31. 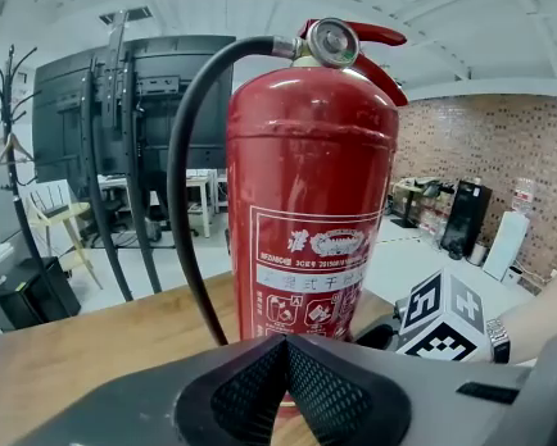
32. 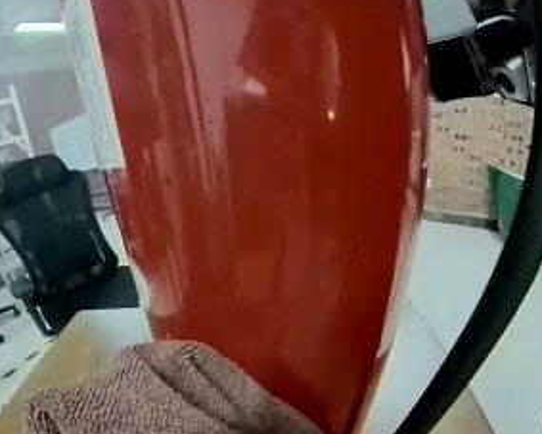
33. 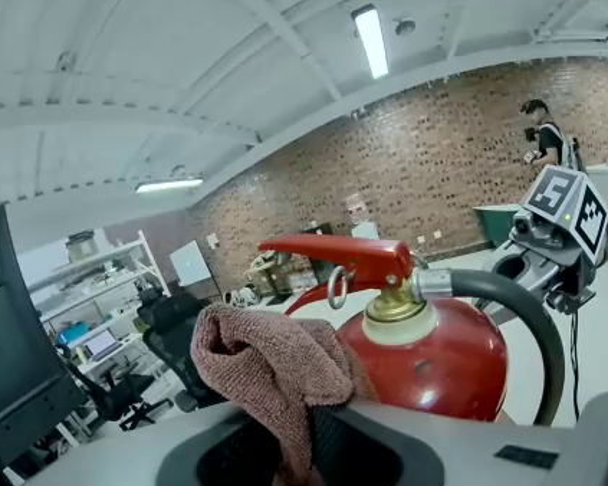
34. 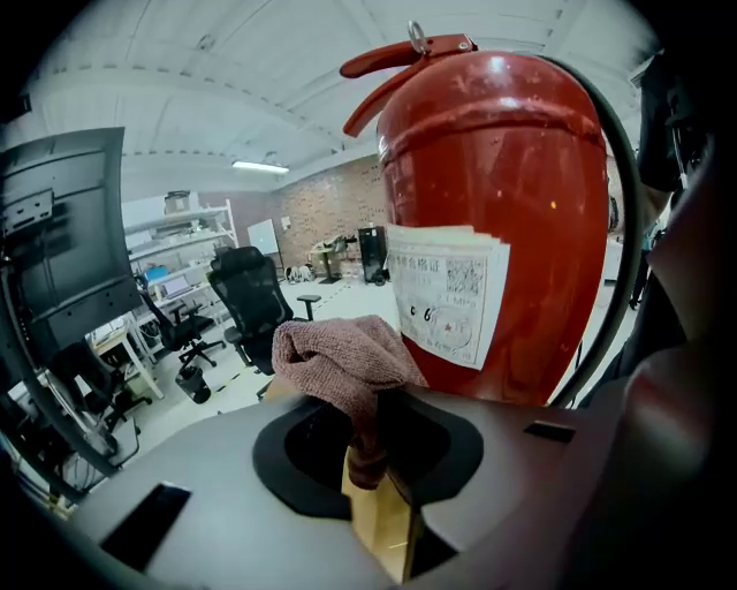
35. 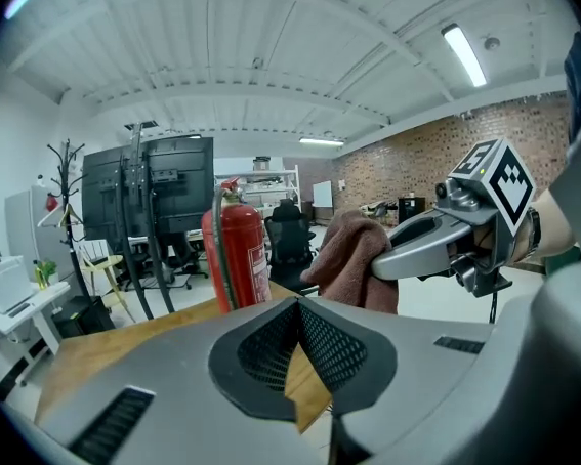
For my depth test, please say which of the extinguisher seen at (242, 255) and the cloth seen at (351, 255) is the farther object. the extinguisher
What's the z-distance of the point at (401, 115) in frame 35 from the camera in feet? It's about 7.7 feet away.
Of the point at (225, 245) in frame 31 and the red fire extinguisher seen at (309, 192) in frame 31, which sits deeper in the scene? The point at (225, 245) in frame 31 is further away.
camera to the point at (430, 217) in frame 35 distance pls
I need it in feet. It's 0.5 feet away.
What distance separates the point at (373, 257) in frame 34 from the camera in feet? It's roughly 10.6 feet from the lens.
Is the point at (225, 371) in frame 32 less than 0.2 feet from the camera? no
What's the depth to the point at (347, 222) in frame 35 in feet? That's 0.5 feet.
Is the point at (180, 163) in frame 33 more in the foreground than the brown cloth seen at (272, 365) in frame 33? no
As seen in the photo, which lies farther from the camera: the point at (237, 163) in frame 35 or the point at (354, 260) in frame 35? The point at (237, 163) in frame 35 is deeper.
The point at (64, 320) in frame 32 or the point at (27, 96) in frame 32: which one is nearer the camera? The point at (64, 320) in frame 32 is the nearer one.
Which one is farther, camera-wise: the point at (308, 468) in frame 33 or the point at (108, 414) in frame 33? That would be the point at (108, 414) in frame 33.
